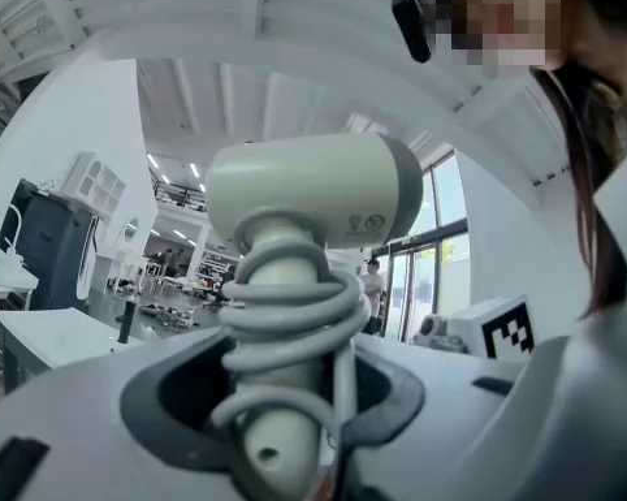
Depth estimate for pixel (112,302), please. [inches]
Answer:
The camera is 70.8 inches from pixel (112,302).
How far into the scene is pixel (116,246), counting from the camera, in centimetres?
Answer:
248.3 centimetres.
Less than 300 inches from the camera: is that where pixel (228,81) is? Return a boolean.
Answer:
True
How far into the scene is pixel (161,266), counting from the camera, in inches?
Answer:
Depth: 196.8 inches.
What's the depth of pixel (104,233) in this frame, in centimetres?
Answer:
Close to 208.7 centimetres.
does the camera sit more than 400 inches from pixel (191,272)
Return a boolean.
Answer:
False
